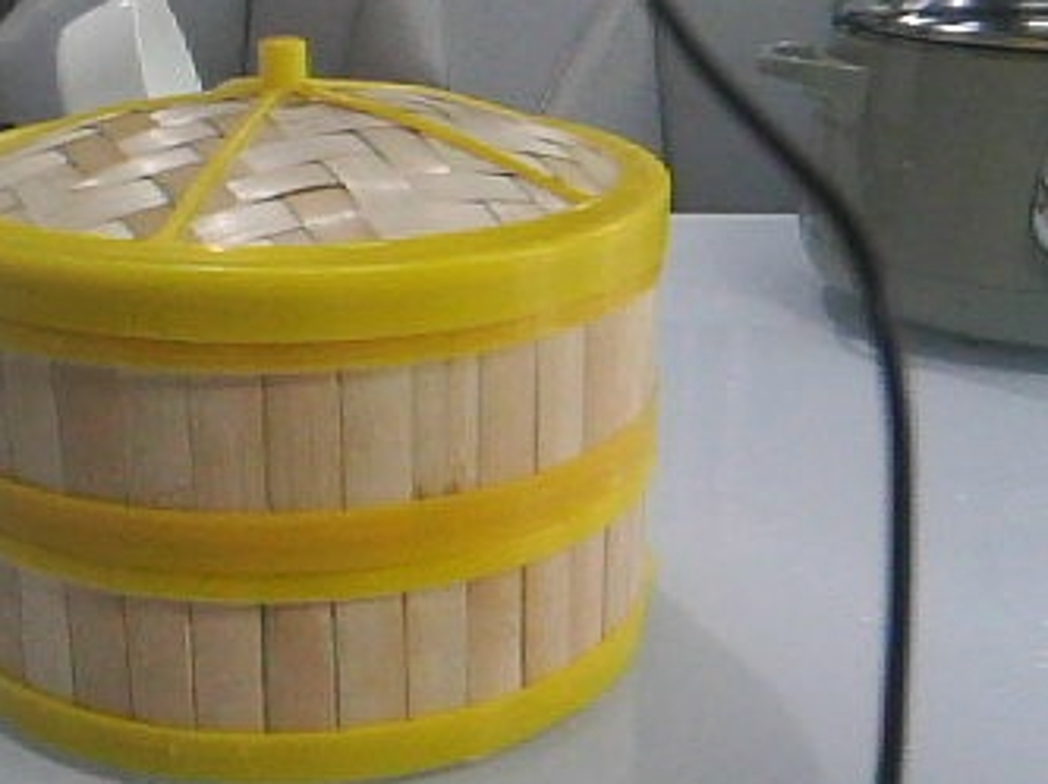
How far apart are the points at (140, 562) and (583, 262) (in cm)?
13.1
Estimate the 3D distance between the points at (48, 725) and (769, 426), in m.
0.347
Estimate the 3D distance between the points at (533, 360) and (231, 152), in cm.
9.8
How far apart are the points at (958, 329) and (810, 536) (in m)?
0.203
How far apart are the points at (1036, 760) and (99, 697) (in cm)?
25.1
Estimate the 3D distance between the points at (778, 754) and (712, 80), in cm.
76.7
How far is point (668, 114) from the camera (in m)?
1.079
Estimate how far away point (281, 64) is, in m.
0.432
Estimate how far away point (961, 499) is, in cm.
57.3
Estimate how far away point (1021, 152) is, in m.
0.649
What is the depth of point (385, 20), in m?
1.477
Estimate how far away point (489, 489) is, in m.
0.386
